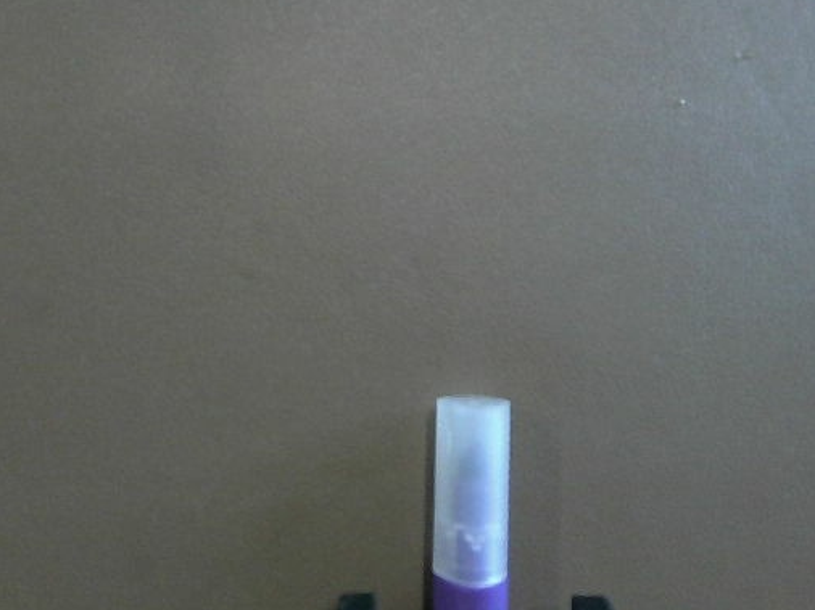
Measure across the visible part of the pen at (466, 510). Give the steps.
Real size ≈ 1.6 cm
Edges: (432, 510), (509, 510)
Size in the image = 509 - 432 = 77 px
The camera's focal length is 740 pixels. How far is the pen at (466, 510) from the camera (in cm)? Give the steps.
Distance = focal length × real size / size in the image = 740 × 1.6 / 77 = 15.4 cm
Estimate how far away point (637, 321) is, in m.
0.174
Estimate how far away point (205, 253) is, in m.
0.160
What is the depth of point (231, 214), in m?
0.162
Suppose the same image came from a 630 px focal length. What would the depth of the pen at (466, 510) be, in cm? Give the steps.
Distance = focal length × real size / size in the image = 630 × 1.6 / 77 = 13.1 cm
